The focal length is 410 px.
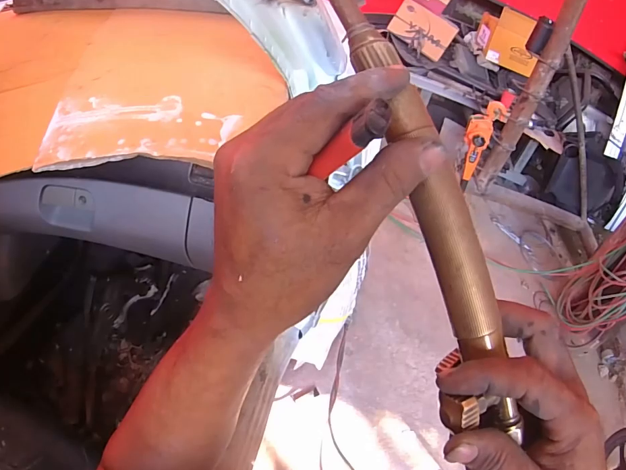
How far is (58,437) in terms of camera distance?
1.787 feet

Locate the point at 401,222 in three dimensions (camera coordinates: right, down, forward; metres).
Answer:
(0.537, -0.087, 2.468)

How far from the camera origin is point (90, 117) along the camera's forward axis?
0.42 meters

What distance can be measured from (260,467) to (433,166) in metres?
1.44

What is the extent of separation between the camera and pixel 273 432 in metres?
1.41

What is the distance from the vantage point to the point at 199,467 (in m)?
0.27

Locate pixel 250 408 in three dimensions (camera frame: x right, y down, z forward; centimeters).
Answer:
(-14.2, 40.5, 90.2)

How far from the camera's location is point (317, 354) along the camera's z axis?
4.921ft

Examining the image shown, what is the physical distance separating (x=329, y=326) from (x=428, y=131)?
1228 millimetres

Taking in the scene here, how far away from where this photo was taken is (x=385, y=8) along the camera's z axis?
8.193 feet

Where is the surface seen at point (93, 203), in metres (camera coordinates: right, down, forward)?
(-0.318, -0.057, 0.548)

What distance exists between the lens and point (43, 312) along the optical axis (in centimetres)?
79.5

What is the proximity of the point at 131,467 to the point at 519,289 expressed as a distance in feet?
8.59

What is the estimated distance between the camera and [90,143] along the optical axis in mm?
399

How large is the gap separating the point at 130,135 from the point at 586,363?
2754 millimetres

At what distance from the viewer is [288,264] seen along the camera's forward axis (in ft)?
0.59

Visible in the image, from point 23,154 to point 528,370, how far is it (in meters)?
0.53

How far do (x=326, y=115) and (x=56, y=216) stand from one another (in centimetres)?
56.0
